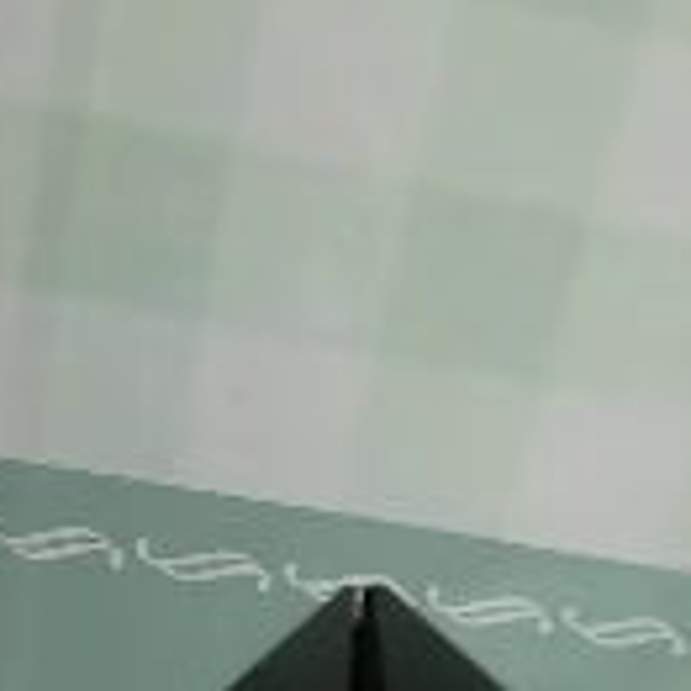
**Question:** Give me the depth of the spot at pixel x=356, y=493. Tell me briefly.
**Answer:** Relative to the camera, the spot at pixel x=356, y=493 sits at a depth of 29.5 cm.

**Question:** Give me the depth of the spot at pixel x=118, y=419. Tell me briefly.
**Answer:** Relative to the camera, the spot at pixel x=118, y=419 sits at a depth of 28.4 cm.

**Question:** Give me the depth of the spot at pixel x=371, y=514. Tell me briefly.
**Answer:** Relative to the camera, the spot at pixel x=371, y=514 sits at a depth of 29.7 cm.

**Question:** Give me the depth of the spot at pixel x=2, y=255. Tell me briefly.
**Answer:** Relative to the camera, the spot at pixel x=2, y=255 sits at a depth of 27.0 cm.

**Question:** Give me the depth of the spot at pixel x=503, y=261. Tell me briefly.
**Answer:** Relative to the camera, the spot at pixel x=503, y=261 sits at a depth of 27.9 cm.

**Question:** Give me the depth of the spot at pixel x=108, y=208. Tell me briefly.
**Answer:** Relative to the camera, the spot at pixel x=108, y=208 sits at a depth of 26.9 cm.

